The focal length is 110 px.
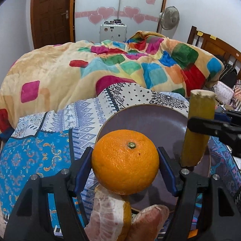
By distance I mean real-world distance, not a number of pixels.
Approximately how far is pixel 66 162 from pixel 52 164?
2.7 centimetres

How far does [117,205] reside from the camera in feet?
0.30

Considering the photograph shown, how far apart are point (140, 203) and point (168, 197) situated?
0.137 ft

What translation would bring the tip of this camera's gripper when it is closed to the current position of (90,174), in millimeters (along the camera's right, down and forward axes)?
(-51, 46, 22)

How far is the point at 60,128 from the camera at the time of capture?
0.927 ft

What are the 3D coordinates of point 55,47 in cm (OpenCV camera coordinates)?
(-45.6, -49.6, 56.8)

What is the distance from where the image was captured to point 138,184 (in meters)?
0.08

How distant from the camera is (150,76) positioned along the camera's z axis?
43.8 cm

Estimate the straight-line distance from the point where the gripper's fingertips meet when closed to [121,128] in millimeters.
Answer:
68

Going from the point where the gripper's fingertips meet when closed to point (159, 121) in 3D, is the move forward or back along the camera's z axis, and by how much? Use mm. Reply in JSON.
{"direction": "forward", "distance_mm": 80}

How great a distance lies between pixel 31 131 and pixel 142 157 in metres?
0.29

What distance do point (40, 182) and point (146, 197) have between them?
4.89 inches

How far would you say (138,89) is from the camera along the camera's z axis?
32.9 centimetres

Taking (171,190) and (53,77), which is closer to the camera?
(171,190)

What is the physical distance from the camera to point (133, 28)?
4.689ft

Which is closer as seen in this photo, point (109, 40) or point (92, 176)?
point (92, 176)

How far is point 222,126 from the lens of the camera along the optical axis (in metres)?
0.08

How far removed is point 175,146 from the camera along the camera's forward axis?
17.9cm

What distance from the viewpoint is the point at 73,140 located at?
0.616ft

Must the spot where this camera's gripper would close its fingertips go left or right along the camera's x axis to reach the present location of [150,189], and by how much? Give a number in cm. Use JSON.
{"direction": "right", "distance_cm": 3.5}

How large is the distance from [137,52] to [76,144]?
2.691ft

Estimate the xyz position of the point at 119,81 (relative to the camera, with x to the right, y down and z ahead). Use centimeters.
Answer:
(-0.4, -11.4, 32.5)

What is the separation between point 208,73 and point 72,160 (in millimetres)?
628

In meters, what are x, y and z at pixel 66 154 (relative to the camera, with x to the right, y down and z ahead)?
(-0.090, 0.057, 0.171)

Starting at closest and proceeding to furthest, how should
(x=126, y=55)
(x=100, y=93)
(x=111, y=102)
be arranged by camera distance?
1. (x=111, y=102)
2. (x=100, y=93)
3. (x=126, y=55)

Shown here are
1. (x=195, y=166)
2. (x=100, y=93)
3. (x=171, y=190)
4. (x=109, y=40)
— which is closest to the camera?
(x=171, y=190)

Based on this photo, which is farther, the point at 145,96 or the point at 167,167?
the point at 145,96
